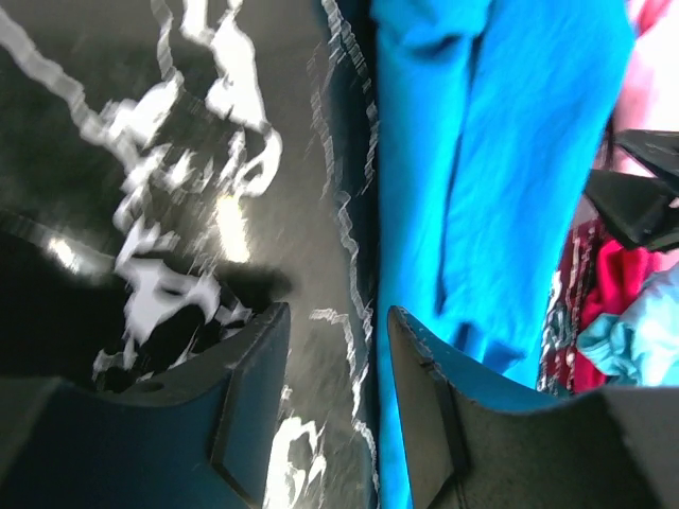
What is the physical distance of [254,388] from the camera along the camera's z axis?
0.103 meters

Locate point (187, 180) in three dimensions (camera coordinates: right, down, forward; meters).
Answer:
(-0.044, -0.022, 0.119)

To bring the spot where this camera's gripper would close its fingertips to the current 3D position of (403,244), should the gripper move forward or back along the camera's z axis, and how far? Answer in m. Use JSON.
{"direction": "forward", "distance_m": 0.024}

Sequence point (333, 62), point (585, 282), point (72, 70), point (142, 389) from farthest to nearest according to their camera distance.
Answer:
point (585, 282), point (333, 62), point (72, 70), point (142, 389)

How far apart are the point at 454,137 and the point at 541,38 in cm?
5.1

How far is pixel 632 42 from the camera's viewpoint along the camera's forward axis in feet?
0.569

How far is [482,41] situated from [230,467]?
0.170 meters

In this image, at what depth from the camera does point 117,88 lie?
10.2 centimetres

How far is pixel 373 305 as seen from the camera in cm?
19.2

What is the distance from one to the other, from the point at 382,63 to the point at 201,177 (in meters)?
0.084

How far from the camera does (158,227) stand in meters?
0.116

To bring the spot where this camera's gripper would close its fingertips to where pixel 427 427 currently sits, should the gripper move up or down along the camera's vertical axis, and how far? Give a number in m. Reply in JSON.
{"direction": "down", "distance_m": 0.017}

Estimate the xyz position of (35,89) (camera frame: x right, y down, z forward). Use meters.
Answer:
(-0.068, -0.037, 0.091)

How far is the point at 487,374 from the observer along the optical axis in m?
0.083

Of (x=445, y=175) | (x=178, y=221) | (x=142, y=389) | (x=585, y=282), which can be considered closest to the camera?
(x=142, y=389)

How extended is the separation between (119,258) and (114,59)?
5.0 centimetres

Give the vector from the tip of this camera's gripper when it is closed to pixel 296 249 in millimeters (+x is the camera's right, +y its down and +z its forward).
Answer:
(-15, -22, 4)

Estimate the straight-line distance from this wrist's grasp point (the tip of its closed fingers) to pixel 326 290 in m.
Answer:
0.020

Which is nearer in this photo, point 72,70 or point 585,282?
point 72,70

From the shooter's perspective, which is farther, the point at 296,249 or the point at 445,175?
the point at 445,175

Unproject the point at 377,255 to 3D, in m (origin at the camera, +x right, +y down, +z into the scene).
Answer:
(0.016, -0.001, 0.186)

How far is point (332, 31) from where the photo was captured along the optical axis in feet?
0.479

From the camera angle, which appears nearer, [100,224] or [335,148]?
[100,224]

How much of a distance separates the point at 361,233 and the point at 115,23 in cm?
11.1

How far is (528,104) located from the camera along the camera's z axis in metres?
0.172

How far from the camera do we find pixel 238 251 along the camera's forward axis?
0.136 m

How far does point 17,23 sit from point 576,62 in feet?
0.611
